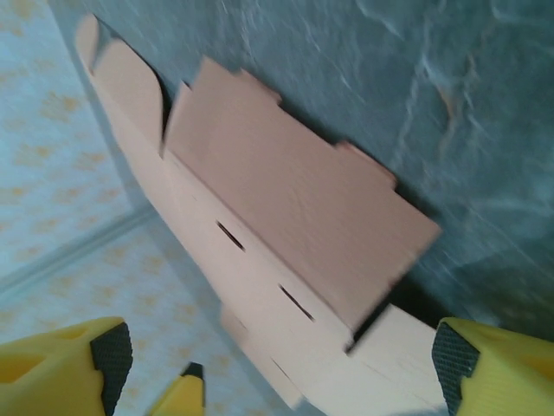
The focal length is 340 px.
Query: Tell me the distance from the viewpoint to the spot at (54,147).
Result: 49.7 cm
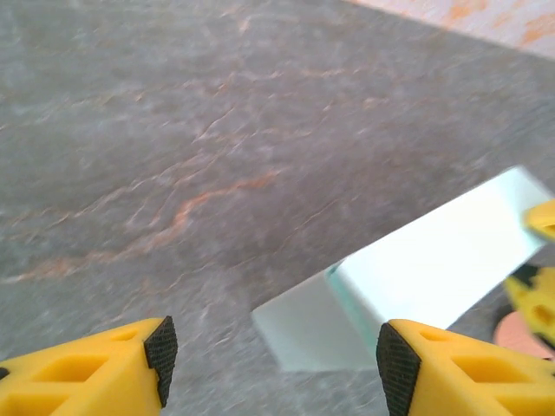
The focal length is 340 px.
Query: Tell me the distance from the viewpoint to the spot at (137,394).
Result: 7.0 cm
